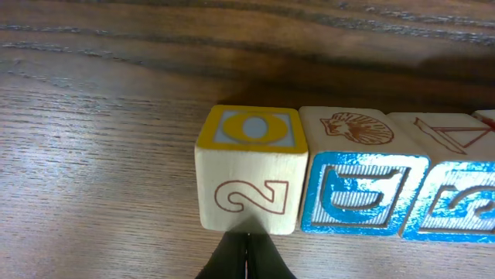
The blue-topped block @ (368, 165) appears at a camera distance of 2.5 inches.
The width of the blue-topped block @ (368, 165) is 1.2 inches.
